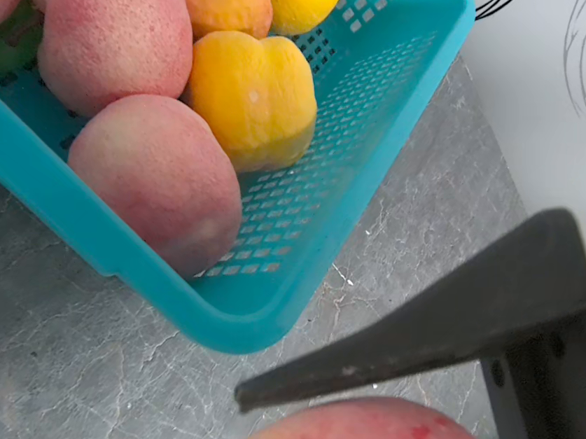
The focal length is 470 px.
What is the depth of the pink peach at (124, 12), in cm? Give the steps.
Real size: about 6.1 cm
Edges: (44, 23), (185, 4)
Size in pixels = sqrt((185 - 44)^2 + (23 - 4)^2) = 142 px
Distance from the camera = focal length * real size / size in pixels = 470 * 6.1 / 142 = 20.2 cm
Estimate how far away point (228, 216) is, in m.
0.221
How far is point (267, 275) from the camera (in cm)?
20.8
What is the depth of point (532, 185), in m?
0.644
